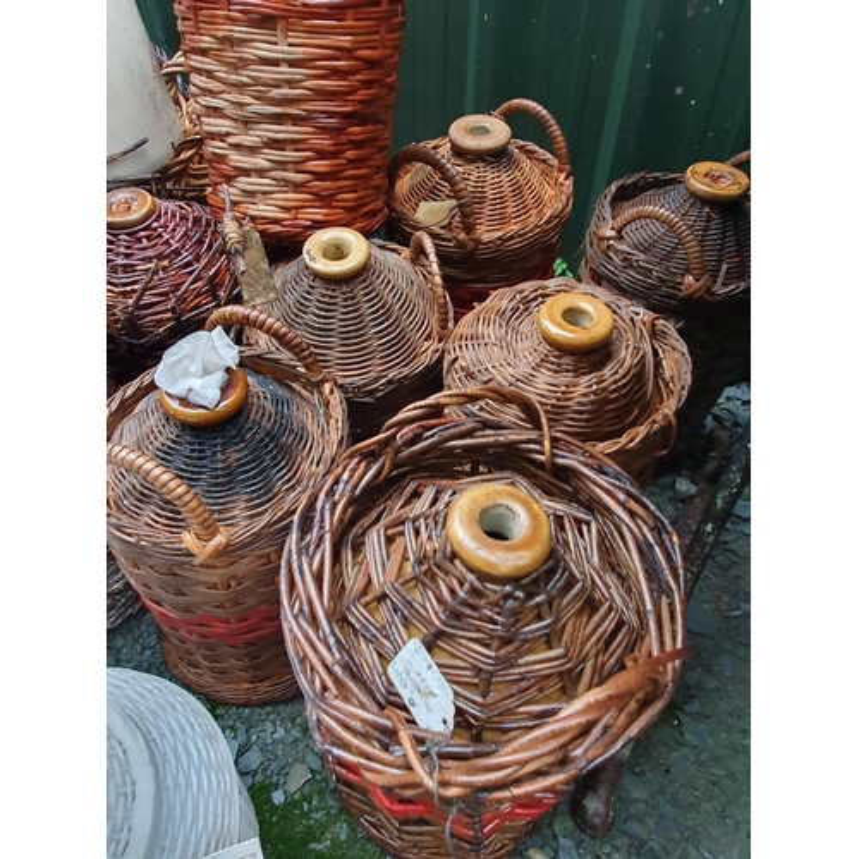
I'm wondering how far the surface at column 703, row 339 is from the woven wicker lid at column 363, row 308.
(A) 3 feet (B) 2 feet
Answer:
B
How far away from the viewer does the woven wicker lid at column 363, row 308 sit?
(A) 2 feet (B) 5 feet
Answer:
B
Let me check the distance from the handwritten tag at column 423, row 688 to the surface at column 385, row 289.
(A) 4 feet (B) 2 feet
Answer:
B
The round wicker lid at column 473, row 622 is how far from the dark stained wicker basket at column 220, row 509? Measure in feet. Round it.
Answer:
1 foot
